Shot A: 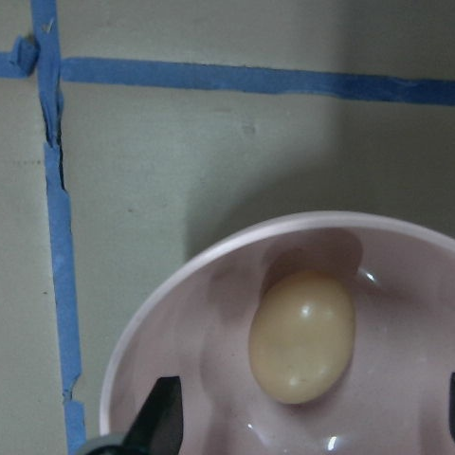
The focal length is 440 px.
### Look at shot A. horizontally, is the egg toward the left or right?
right

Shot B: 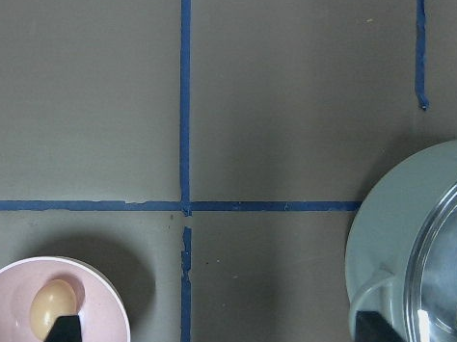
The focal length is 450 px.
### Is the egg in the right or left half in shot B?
left

